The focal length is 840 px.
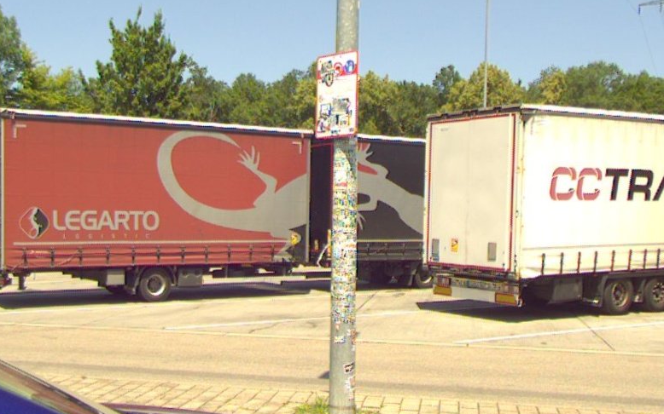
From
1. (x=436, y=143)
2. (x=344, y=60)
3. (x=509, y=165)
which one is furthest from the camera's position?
(x=436, y=143)

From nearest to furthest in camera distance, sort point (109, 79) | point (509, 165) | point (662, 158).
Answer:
point (509, 165)
point (662, 158)
point (109, 79)

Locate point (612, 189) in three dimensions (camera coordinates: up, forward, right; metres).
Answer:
(0.31, 18.12, 5.67)

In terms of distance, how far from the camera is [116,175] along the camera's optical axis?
59.8 ft

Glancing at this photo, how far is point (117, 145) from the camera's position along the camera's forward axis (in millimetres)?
18236

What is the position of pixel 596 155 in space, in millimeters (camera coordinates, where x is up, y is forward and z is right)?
(979, 17799, 5236)

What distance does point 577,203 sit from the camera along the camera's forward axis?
1741cm

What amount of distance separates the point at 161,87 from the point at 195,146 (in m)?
25.9

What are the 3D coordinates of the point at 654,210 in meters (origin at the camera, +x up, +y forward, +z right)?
(-0.12, 18.96, 6.80)

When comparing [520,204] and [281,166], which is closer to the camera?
[520,204]

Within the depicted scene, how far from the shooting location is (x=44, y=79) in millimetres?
42477

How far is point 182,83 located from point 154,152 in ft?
91.3

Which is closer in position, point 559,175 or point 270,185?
point 559,175

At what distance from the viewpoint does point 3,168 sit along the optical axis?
657 inches

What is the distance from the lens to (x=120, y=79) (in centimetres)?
4281

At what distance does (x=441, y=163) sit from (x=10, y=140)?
891 cm

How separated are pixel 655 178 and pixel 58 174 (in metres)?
12.7

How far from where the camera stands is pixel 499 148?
54.6ft

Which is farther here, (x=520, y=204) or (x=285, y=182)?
(x=285, y=182)

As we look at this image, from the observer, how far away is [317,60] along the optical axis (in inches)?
265

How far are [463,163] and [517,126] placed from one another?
1.36 m

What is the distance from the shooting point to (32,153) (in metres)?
17.0

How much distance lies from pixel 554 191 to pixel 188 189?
7.97 metres
